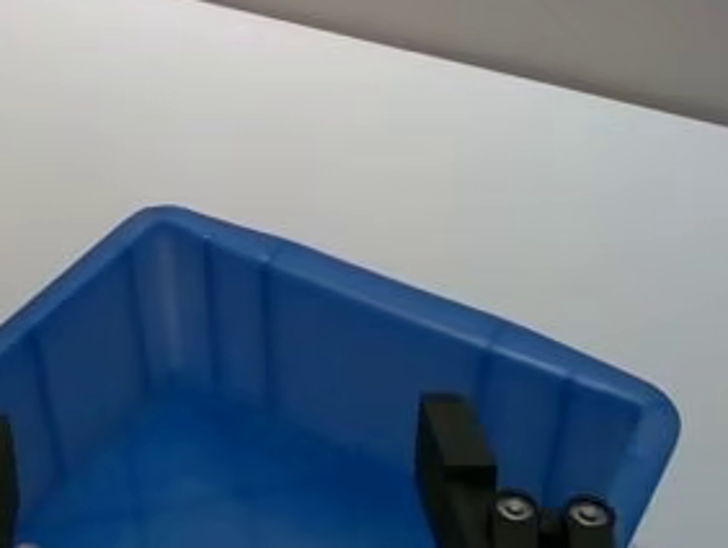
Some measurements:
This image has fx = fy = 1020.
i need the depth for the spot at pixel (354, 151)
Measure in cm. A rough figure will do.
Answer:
Around 49 centimeters
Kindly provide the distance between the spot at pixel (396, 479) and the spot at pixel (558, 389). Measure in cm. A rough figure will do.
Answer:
Around 7 centimeters
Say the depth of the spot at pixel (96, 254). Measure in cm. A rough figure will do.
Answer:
Around 32 centimeters
